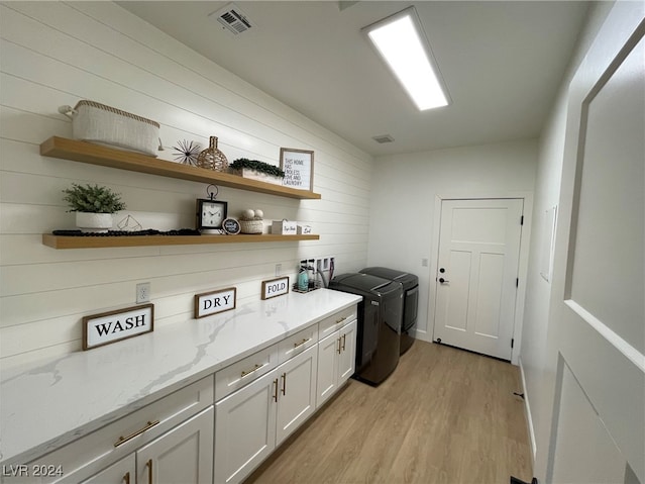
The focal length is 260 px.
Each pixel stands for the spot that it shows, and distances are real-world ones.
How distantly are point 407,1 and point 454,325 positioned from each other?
134 inches

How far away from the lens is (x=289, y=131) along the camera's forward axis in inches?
96.6

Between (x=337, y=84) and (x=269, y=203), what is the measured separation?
109cm

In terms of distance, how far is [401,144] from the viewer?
3.35 m

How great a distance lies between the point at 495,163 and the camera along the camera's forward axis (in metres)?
3.12

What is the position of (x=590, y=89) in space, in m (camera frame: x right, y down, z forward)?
(0.64, -0.36, 0.62)

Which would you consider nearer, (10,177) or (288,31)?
(10,177)

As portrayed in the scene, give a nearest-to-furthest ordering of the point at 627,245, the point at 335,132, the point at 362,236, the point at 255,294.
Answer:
the point at 627,245 → the point at 255,294 → the point at 335,132 → the point at 362,236

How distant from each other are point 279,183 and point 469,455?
240 centimetres

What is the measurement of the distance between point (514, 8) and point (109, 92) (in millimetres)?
2076

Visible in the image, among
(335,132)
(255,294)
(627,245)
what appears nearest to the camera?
(627,245)

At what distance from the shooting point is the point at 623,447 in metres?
0.39

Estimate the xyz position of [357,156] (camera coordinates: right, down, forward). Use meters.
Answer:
(0.48, -1.16, 3.54)

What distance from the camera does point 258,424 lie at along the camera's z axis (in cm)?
153

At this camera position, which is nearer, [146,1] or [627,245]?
[627,245]

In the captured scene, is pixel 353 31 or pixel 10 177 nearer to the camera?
pixel 10 177

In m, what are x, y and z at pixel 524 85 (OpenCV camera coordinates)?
(1.48, -1.14, 1.92)

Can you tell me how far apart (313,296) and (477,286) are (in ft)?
7.22

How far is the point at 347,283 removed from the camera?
2.73 meters

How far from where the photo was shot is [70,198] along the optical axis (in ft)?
3.99

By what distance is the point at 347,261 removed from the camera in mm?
3512

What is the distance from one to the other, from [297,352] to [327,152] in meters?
2.14

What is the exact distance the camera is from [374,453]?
6.00ft
